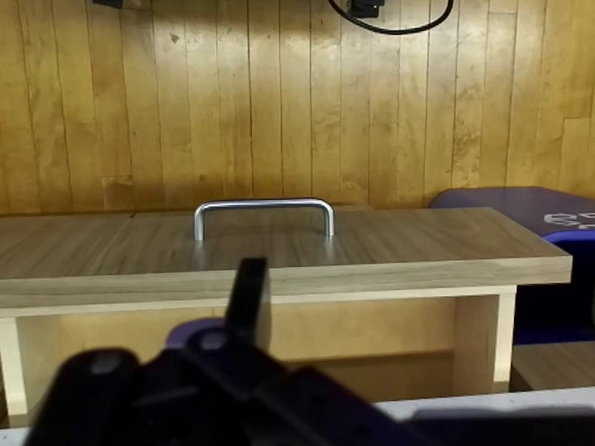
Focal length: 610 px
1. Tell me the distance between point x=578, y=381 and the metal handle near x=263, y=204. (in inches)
~11.5 in.
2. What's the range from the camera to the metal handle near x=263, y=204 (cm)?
~48.6 cm.
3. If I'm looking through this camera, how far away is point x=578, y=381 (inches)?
~19.3 in.
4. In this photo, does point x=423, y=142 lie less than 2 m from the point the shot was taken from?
Yes.
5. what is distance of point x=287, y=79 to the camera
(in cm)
~112.5 cm.
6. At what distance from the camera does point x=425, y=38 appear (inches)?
~44.4 in.
